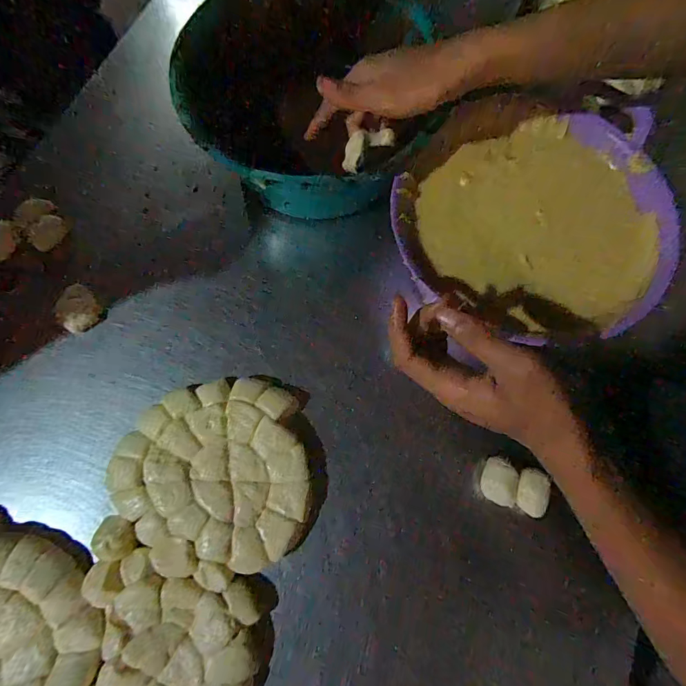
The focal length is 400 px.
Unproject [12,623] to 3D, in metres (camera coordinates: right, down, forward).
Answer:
(-0.306, 0.260, 0.371)

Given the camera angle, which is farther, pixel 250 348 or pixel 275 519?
pixel 250 348

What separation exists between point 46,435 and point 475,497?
476 millimetres

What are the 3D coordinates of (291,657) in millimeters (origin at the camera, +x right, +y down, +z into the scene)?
(-50, 303, 387)

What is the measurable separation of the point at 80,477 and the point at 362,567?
12.44 inches

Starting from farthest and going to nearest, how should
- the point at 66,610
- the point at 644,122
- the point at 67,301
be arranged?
the point at 67,301, the point at 644,122, the point at 66,610

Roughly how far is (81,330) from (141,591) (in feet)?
0.95

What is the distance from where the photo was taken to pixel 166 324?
48.5 centimetres

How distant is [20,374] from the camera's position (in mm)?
460

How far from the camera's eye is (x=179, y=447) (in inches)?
16.52

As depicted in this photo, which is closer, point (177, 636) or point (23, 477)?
point (177, 636)

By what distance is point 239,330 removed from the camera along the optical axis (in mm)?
486

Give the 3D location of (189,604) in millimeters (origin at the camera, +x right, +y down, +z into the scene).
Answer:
(-147, 250, 383)

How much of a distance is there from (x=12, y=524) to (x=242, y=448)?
0.25 meters

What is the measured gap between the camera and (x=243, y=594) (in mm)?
389

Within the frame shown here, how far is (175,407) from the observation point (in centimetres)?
43.4

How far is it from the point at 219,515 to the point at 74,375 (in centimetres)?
23.4

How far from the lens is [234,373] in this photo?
46.5 cm

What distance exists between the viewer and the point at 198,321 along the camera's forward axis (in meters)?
0.49

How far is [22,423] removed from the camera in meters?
0.45

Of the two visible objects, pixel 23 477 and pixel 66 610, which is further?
pixel 23 477

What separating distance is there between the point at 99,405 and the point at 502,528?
45.9cm

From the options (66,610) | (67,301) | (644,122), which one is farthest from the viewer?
(67,301)
